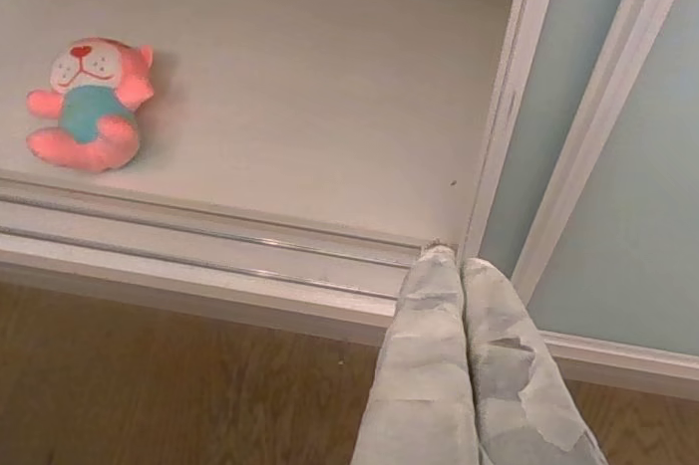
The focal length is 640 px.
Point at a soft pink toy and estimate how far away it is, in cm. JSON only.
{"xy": [102, 90], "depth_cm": 69.8}
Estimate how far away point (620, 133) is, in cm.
40.8
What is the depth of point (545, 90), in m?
0.427
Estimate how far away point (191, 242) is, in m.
0.706
